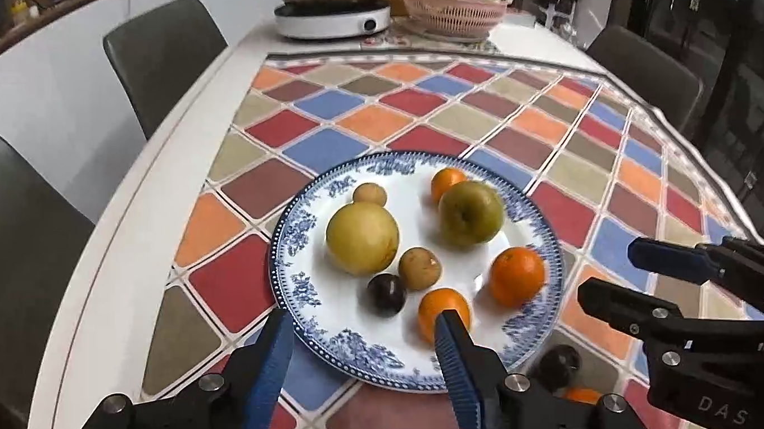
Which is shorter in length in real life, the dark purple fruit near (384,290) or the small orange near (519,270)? dark purple fruit
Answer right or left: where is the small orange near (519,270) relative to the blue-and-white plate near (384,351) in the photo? right
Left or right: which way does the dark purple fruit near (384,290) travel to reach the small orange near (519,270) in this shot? right
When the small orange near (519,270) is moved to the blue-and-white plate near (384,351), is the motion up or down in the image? down
